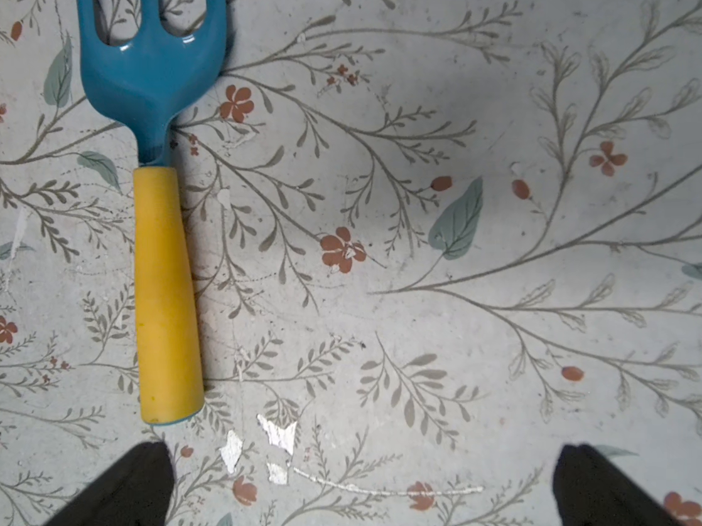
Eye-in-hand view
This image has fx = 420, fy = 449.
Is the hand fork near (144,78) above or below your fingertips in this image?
above
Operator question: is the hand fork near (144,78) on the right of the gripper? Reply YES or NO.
NO
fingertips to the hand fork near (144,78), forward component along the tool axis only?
5.3 inches
